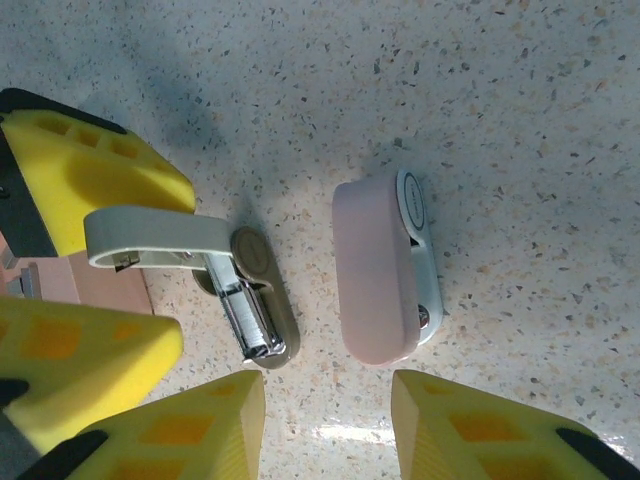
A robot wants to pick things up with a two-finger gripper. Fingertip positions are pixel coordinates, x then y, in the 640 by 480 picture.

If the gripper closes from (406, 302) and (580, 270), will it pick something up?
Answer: No

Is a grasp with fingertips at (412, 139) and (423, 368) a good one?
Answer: Yes

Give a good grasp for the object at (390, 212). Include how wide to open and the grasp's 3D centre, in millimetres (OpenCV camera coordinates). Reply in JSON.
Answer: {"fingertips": [[331, 280], [470, 238]], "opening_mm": 56, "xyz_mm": [27, 6, 146]}

